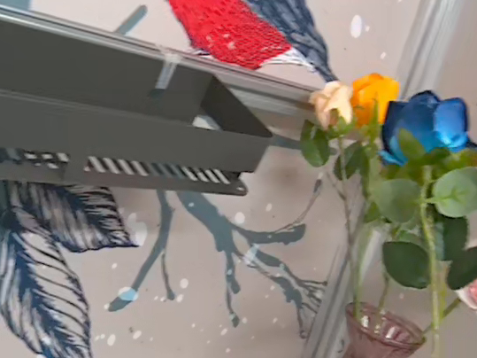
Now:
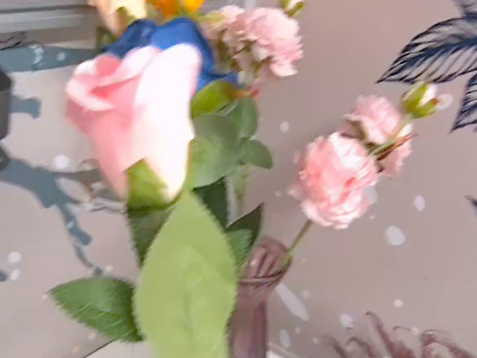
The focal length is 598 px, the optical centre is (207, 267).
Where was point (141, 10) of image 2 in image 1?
[348, 114]
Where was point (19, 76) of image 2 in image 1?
hidden
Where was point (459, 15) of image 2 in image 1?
out of view
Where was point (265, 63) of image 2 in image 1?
hidden
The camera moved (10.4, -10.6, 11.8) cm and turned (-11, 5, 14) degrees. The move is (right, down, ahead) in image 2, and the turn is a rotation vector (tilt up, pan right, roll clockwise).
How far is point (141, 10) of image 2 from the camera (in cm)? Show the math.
Same point in image 1: (348, 114)
Lens distortion: small, but non-square pixels can throw off triangulation
Depth ≈ 54.1 cm
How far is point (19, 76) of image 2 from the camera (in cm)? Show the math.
Same point in image 1: hidden, so can't triangulate
Depth ≈ 59.9 cm
